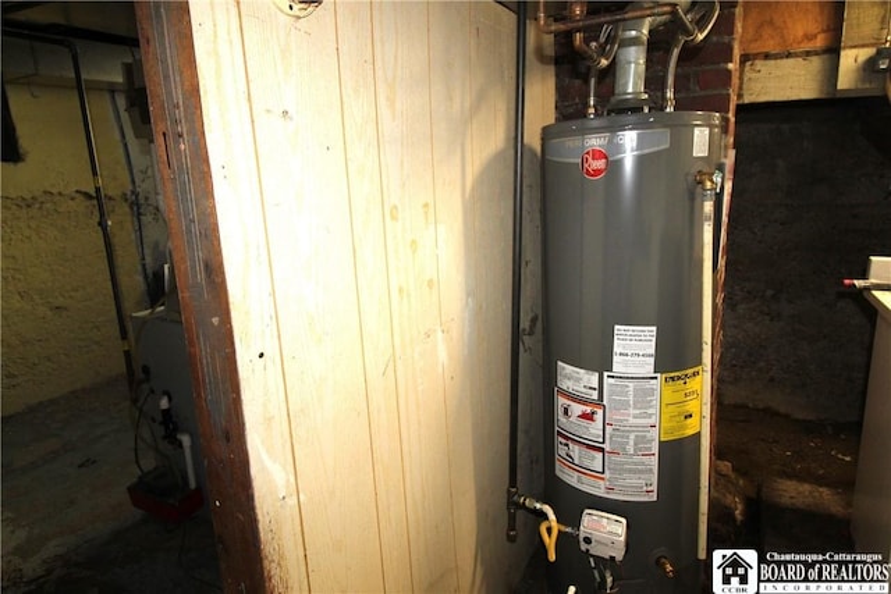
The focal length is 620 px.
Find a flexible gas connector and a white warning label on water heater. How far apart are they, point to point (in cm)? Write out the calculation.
Flexible gas connector: pixel (545, 526), depth ~ 175.3 cm
White warning label on water heater: pixel (607, 433), depth ~ 162.2 cm
Offset in the image plane ~ 32.5 cm
Depth offset = 175.3 - 162.2 = 13.1 cm
Distance = sqrt(offset in the image plane**2 + depth offset**2) = sqrt(32.5**2 + 13.1**2) = 35.0 cm
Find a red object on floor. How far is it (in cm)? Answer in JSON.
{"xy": [166, 504], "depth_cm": 246.2}
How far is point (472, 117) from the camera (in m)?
1.63
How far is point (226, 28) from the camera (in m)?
1.05
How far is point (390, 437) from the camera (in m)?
1.44
